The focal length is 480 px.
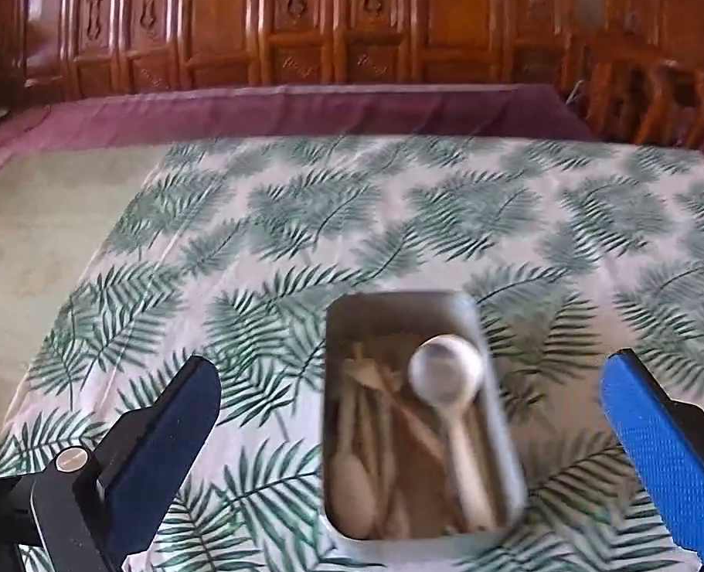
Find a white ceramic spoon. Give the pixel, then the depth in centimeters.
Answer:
[452,386], 36.3 centimeters

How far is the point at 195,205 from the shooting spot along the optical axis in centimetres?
61.0

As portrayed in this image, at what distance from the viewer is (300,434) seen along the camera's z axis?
14.12 inches

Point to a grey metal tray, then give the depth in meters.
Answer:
(510, 471), 0.279 meters

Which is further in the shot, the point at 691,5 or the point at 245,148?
the point at 691,5

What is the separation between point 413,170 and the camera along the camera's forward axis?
0.655m

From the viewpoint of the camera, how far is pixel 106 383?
0.394 metres

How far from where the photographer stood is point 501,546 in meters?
0.280

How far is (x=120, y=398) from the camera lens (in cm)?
38.3

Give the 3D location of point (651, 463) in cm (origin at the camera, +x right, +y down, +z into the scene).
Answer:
(6.3, 4.2, 8.4)

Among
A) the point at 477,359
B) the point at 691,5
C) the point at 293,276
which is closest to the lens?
the point at 477,359

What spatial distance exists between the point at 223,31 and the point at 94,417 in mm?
1229

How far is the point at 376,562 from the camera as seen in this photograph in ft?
0.906

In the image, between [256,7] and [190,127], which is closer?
[190,127]

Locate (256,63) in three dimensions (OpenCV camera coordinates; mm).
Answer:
(-295, -639, 1270)

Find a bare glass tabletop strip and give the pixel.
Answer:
[11,255]

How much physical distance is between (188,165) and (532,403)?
592 millimetres

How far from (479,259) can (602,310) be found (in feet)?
0.477

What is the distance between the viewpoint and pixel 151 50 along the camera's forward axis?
4.147 ft

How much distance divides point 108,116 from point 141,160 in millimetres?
653

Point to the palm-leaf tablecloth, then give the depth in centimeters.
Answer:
[274,240], 54.4 centimeters
